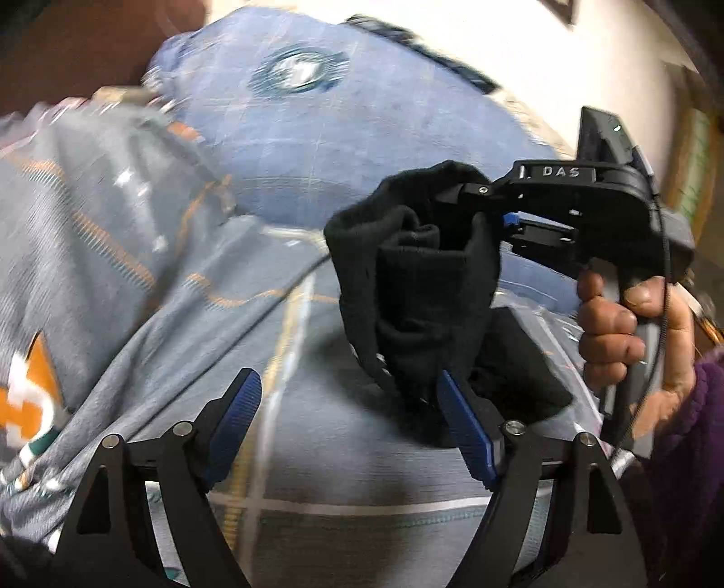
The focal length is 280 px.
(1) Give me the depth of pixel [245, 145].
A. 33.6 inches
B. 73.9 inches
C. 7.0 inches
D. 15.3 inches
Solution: D. 15.3 inches
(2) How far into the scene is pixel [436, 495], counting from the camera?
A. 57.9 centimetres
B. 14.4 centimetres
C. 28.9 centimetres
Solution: B. 14.4 centimetres
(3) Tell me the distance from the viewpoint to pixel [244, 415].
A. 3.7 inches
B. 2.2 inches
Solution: A. 3.7 inches
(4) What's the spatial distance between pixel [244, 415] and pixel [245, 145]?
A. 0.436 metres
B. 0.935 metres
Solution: A. 0.436 metres
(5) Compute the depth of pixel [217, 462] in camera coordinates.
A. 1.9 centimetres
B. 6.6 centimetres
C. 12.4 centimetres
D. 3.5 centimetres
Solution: B. 6.6 centimetres
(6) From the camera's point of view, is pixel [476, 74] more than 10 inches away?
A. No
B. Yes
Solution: B. Yes
